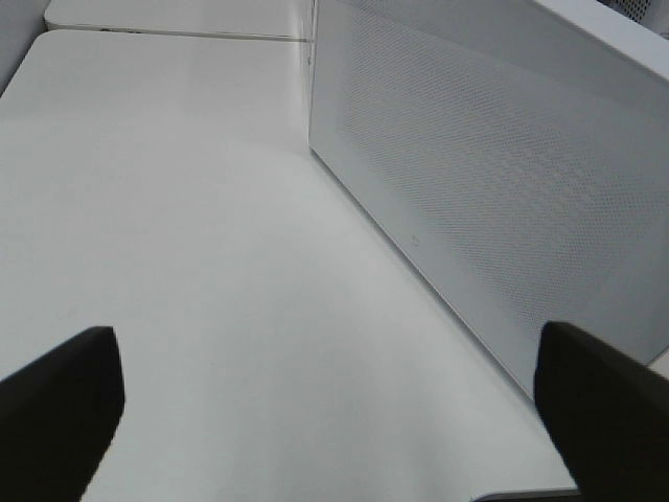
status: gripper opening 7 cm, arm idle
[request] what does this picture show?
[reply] an empty white surface next to a grey dotted panel, seen between two dark gripper fingers.
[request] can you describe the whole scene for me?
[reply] a plain, glossy white surface fills most of the view, with nothing sitting on it. a large grey panel covered in tiny dots slants along the right side, with a paler edge along its top. two dark gripper fingers poke in at the lower left and lower right.
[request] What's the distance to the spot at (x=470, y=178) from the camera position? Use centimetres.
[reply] 34.5
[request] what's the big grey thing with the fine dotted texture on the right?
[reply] a grey perforated panel
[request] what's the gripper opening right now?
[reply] 7 cm
